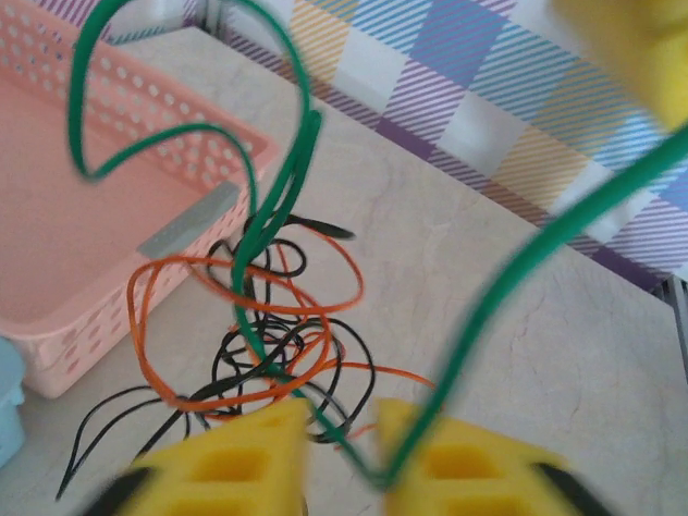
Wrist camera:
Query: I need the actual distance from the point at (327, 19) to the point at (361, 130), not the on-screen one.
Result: 0.168 m.
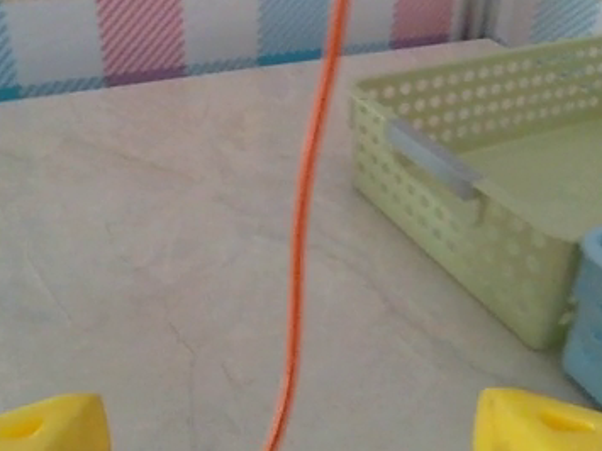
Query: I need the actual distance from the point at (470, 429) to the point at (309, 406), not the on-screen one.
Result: 0.077 m.
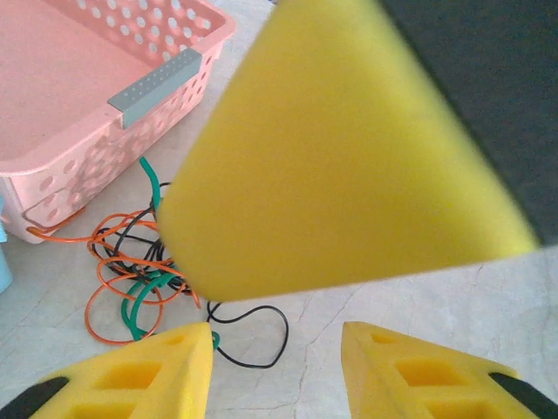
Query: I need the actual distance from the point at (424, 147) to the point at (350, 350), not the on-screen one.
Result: 0.068 m.
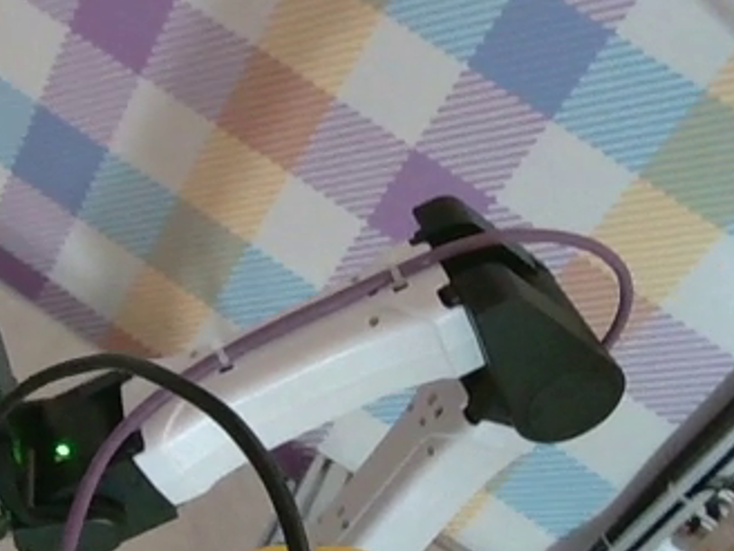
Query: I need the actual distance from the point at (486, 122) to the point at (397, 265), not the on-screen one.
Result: 0.376 m.
